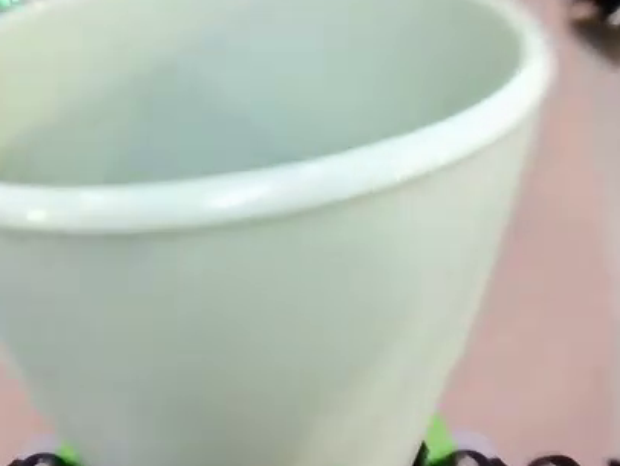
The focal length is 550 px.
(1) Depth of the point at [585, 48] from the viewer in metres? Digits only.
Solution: 1.716
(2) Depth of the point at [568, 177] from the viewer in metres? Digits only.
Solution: 0.547
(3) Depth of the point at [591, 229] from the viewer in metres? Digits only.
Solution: 0.530
